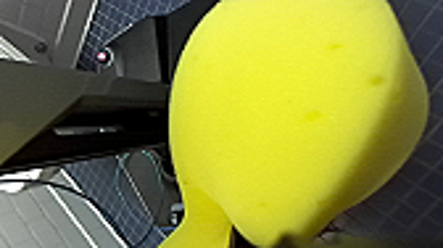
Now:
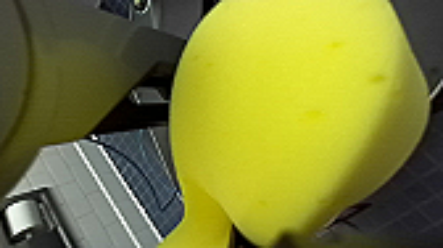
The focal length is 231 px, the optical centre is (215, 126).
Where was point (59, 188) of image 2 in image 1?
out of view
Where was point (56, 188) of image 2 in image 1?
out of view
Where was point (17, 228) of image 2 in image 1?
out of view
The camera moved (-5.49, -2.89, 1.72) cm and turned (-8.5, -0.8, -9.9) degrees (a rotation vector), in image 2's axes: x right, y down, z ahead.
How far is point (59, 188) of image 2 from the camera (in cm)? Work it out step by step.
In image 1: out of view, so can't triangulate
Depth ≈ 100.5 cm
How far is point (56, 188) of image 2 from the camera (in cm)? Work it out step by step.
In image 1: out of view, so can't triangulate
Depth ≈ 100.1 cm
